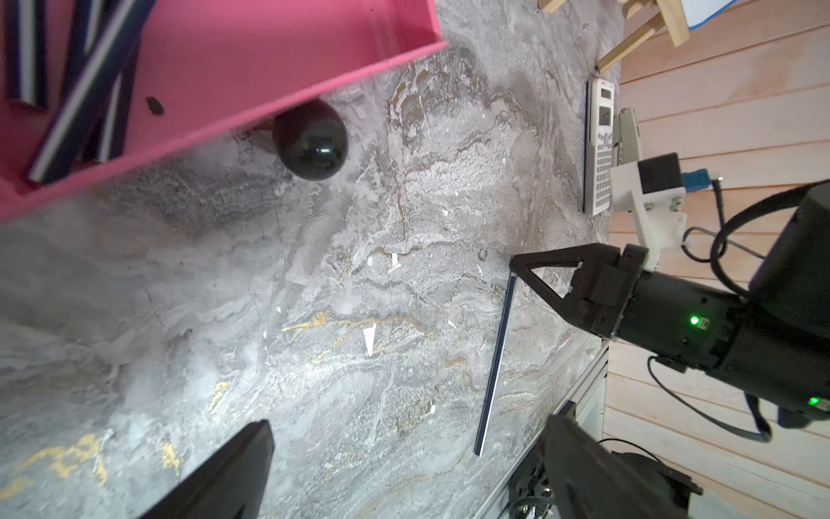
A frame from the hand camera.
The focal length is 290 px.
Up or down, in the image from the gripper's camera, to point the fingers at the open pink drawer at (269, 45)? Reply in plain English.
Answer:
In the wrist camera image, pointing straight at the open pink drawer requires the gripper to move up.
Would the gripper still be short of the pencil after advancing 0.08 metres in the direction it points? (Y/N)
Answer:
Y
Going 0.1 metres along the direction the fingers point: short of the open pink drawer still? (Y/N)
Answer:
N
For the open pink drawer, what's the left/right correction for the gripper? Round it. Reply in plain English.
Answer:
The side offset from the fingertips to the open pink drawer works out to 0.06 metres left.
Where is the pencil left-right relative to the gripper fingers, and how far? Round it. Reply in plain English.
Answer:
The lateral move that lines the hand up with the pencil is 0.09 metres right.
